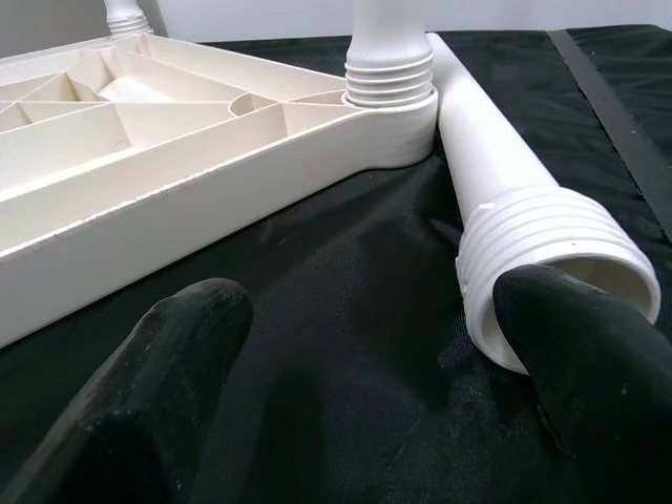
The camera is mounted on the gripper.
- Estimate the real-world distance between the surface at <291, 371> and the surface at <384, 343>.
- 3.1 centimeters or so.
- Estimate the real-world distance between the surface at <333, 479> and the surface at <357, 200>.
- 13.1 centimeters or so.
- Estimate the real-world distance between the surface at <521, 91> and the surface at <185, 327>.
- 33.0 centimeters or so.
